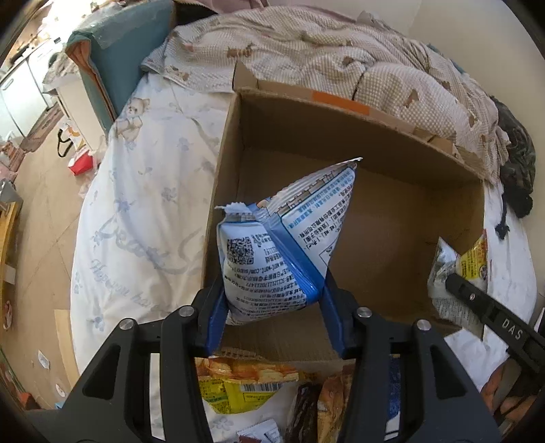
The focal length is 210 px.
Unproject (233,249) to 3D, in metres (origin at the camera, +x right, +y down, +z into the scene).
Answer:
(-0.015, 0.011, 0.075)

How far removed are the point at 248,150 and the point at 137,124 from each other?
25.8 centimetres

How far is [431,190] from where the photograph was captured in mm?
240

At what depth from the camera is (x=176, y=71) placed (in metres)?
0.342

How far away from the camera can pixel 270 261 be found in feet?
0.255

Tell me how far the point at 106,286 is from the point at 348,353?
262 mm

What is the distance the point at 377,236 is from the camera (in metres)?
0.233

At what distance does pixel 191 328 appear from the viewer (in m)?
0.067

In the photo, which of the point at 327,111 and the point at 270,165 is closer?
the point at 327,111

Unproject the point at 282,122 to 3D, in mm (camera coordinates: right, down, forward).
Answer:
(7, -77, 157)

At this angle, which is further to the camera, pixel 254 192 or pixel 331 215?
pixel 254 192

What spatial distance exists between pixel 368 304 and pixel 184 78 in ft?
1.695

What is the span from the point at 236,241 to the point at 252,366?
0.104 metres

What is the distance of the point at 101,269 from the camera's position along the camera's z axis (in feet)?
0.629

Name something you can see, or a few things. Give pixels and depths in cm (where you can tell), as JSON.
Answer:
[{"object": "white bedsheet", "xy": [143, 204], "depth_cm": 23.7}, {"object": "open cardboard box", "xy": [374, 144], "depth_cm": 16.4}, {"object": "checked quilt", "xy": [324, 55], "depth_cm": 34.2}, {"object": "floor", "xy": [37, 211]}]

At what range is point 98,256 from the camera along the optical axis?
0.198 metres

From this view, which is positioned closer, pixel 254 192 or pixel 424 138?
pixel 254 192

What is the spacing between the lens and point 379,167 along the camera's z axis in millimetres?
214
